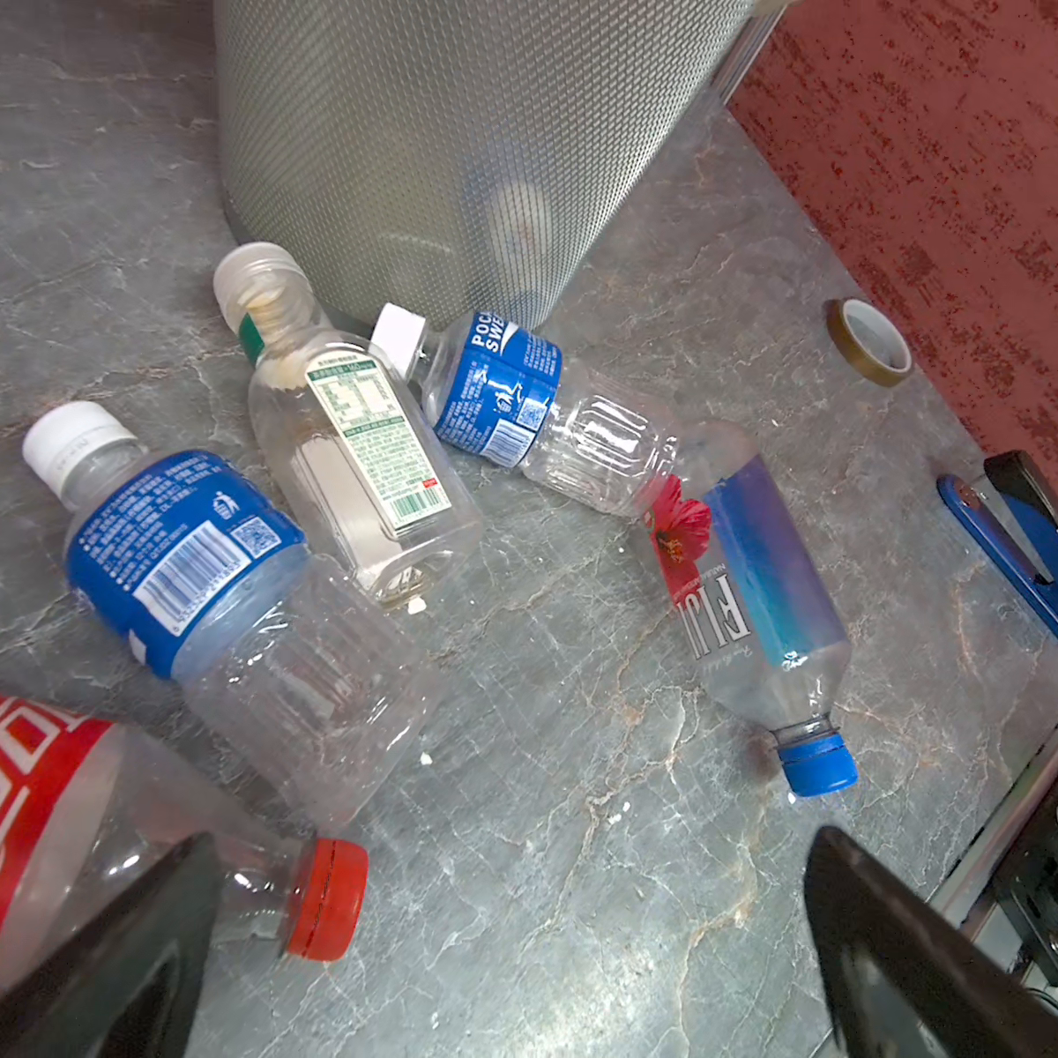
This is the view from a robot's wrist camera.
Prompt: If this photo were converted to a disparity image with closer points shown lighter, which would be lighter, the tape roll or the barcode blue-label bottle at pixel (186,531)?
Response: the barcode blue-label bottle

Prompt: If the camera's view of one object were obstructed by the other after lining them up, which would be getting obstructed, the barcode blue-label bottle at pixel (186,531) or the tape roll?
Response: the tape roll

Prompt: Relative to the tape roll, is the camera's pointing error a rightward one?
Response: no

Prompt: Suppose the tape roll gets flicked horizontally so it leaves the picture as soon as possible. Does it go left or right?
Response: right

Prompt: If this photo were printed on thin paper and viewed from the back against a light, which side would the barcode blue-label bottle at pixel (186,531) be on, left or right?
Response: right

